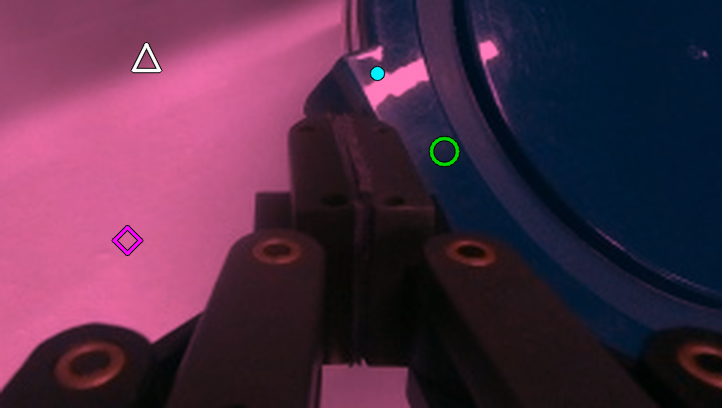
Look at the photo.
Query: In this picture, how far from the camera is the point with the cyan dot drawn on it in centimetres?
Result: Approx. 11.4 centimeters
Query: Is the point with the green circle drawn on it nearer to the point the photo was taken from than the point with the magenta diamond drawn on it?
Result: Yes
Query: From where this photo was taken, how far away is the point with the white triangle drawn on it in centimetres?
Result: Approx. 16.1 centimeters
